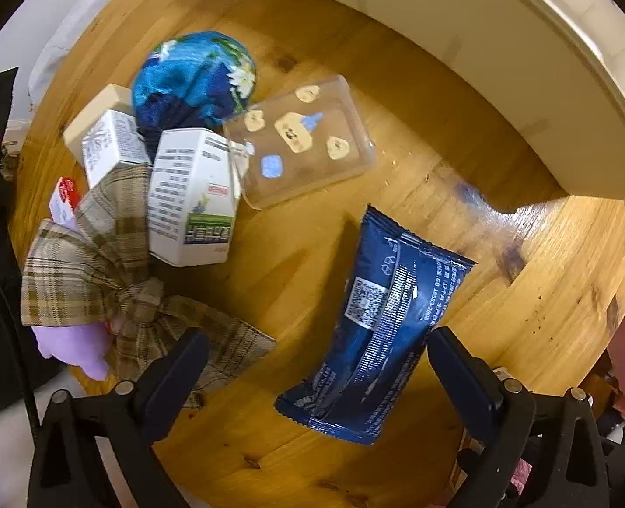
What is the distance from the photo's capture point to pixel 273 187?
127 millimetres

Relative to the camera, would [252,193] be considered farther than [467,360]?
Yes

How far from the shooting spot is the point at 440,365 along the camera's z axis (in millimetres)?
87

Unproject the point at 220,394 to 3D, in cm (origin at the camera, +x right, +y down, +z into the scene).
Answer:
(-6.4, 9.7, 16.0)

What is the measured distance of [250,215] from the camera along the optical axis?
0.438ft

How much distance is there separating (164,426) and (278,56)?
17.4 cm

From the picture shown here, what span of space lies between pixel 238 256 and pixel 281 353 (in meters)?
0.057

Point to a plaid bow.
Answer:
(109, 258)

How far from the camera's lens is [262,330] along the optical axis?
14.0 cm

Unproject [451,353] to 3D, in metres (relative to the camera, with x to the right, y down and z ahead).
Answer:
(0.049, 0.035, 0.082)

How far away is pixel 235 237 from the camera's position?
14.0 cm

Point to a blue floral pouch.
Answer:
[193,78]

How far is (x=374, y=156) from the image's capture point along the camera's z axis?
0.379 feet

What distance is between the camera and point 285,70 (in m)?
0.119

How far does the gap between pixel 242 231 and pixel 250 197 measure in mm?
18

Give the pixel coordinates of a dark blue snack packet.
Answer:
(381,320)

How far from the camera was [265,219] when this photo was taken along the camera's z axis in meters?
0.132

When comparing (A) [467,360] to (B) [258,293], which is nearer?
(A) [467,360]

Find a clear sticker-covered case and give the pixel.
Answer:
[302,144]

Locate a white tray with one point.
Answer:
(534, 70)

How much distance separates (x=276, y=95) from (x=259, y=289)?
10.2 centimetres
